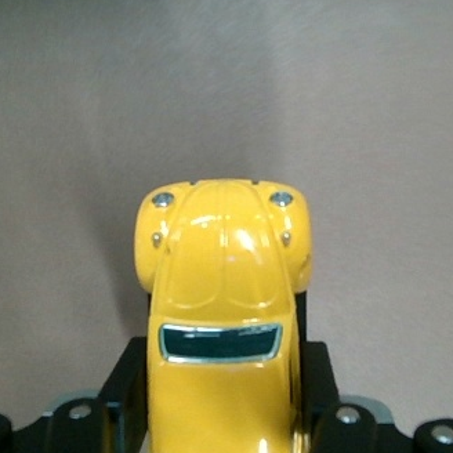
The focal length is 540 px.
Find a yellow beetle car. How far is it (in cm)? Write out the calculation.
Pixel: (221, 243)
Endpoints: (147, 345), (299, 345)
Apparent span = 299 - 147 = 152 px
Real span: about 3.8 cm
Distance = focal length * real span / apparent span = 540 * 3.8 / 152 = 13.5 cm
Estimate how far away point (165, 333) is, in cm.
13.2
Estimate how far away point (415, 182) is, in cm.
20.7
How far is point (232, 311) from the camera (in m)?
0.132
